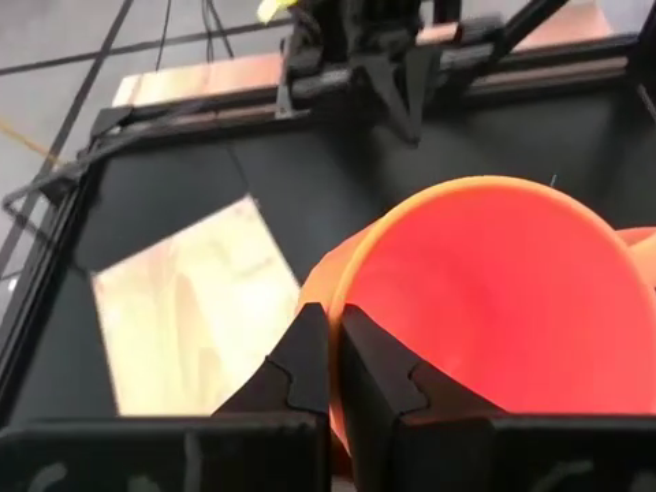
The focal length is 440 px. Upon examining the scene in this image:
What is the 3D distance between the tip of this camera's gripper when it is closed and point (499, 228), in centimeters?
6.1

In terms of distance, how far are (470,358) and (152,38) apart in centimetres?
285.1

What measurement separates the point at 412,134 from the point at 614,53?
15.19 inches

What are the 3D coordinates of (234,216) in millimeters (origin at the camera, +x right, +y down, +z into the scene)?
(-105, -33, 485)

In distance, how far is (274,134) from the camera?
60.7cm

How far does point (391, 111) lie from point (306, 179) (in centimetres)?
21.2

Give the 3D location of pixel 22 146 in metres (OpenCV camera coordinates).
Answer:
(-1.577, -0.513, 2.144)

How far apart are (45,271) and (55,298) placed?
3.8 centimetres

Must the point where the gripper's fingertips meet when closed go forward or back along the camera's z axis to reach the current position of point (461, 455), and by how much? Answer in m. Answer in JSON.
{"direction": "back", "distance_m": 0.066}

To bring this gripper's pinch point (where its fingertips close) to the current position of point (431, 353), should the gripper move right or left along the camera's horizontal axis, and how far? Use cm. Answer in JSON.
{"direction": "right", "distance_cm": 3.6}

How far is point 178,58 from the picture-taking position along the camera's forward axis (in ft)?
7.67

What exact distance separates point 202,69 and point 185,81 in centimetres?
3.8

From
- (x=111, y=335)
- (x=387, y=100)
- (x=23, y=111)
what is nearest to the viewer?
(x=387, y=100)

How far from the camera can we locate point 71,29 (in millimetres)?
2722

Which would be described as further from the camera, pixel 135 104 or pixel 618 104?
pixel 135 104

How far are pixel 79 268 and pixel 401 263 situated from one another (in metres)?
0.51

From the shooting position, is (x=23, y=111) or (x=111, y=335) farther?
(x=23, y=111)

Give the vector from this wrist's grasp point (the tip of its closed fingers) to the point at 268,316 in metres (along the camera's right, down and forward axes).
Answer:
(-0.057, 0.046, 0.303)

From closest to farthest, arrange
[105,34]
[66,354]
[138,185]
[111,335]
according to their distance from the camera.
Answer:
1. [111,335]
2. [66,354]
3. [138,185]
4. [105,34]

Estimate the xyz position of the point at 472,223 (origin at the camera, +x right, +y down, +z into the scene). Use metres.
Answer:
(0.043, -0.007, 0.136)

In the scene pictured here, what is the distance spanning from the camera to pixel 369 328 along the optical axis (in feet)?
0.30

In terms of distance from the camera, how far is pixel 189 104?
65.4 centimetres

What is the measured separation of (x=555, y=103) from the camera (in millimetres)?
556

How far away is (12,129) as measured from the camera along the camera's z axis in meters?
2.23

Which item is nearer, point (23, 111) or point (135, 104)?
point (135, 104)

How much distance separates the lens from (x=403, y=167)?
539 mm

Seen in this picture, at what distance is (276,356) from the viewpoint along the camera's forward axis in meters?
0.08
